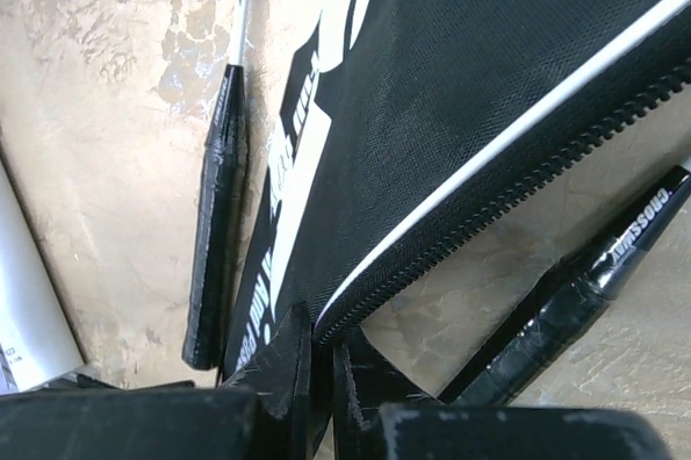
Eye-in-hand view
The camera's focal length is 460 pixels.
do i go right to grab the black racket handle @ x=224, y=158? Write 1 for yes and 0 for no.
0
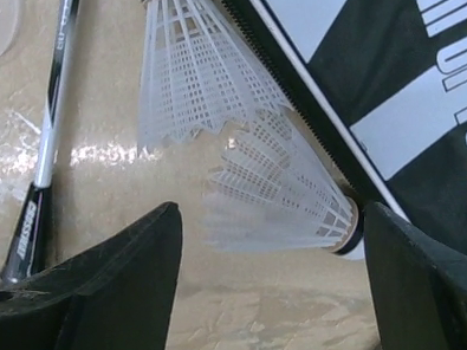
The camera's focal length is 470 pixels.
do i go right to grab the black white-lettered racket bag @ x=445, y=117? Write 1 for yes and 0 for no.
1
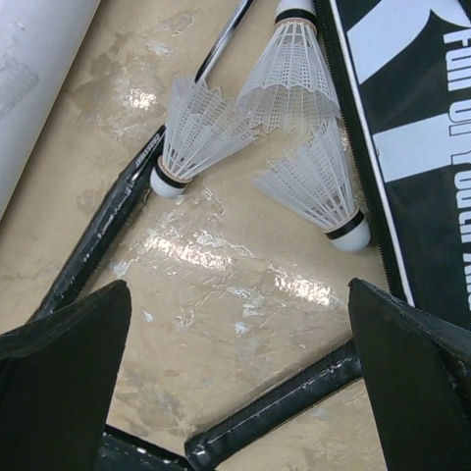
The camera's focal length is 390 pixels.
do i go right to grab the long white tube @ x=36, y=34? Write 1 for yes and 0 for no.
0
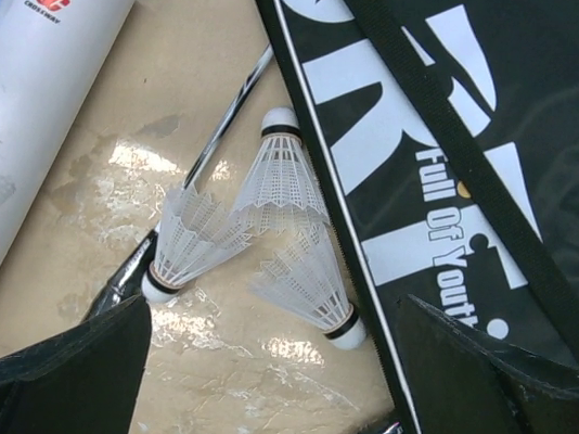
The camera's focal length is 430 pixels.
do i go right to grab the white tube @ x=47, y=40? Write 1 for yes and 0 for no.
0
